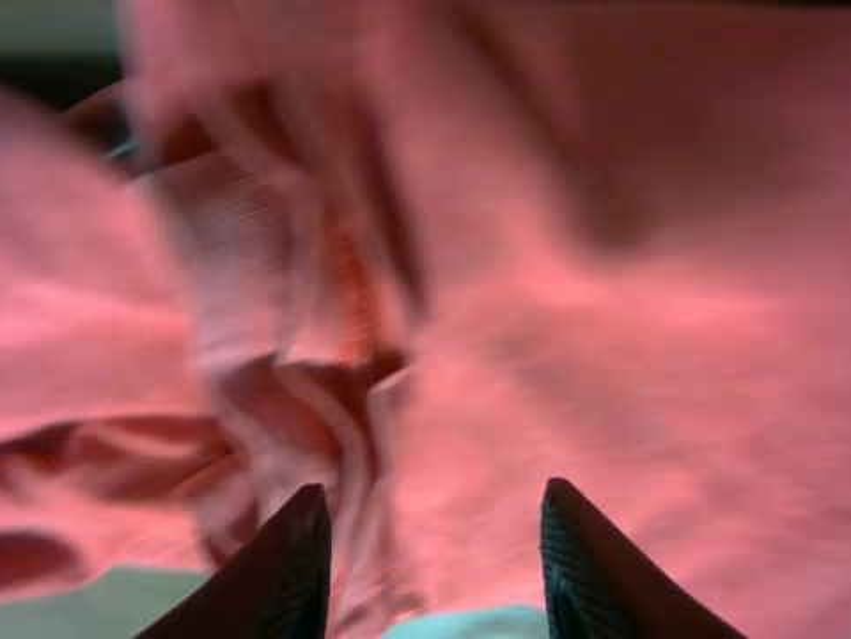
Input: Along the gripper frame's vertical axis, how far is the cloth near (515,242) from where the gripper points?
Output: 31 millimetres up
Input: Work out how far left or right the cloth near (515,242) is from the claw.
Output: 19 millimetres right
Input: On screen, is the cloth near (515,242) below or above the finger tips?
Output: above
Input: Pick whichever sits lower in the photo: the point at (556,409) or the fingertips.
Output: the fingertips
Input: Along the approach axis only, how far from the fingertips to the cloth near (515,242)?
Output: 59 millimetres
